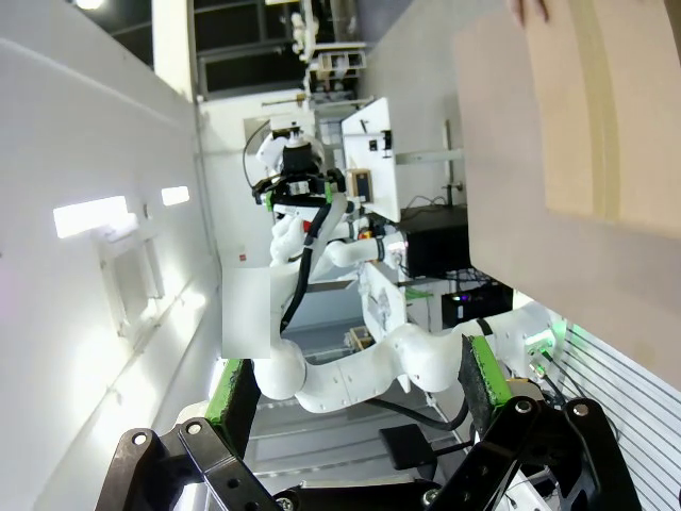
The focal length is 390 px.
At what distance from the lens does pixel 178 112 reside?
4162 mm

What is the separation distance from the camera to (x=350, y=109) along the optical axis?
5.023m

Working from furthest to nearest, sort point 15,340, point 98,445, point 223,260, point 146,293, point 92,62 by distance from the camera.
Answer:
point 223,260 > point 146,293 > point 92,62 > point 98,445 > point 15,340

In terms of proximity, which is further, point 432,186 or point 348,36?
point 348,36

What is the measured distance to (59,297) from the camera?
6.142 ft

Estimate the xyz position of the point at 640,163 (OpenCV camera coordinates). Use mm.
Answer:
(318, -106, 317)

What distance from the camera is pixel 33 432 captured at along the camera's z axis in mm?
1388

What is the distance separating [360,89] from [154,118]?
9.193 ft

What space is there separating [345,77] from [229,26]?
5.973 ft

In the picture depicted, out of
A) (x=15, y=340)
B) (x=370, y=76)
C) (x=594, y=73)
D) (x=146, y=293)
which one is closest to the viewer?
(x=594, y=73)

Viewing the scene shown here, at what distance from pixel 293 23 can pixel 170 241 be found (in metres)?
3.206

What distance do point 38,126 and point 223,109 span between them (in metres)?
3.503

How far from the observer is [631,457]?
0.578 meters

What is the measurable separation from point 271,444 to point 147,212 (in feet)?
8.498

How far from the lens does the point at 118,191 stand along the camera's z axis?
2.736 metres

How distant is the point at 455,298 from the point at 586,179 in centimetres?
173.7

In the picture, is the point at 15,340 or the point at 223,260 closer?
the point at 15,340

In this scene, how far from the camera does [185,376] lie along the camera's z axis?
3.571 metres

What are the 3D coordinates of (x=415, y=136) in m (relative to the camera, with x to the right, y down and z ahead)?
(0.682, -1.164, 3.406)

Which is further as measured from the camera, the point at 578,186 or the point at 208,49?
the point at 208,49

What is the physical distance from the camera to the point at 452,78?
8.159ft

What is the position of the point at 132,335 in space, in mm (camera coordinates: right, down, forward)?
(-1628, 565, 2691)

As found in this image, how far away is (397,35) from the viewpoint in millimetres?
3297
